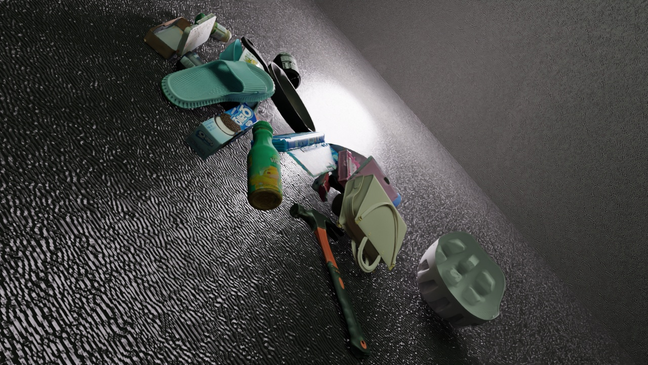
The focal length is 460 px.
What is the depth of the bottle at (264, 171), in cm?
94.6
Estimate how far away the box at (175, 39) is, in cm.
111.9
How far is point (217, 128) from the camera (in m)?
0.938
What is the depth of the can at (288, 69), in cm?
149.8
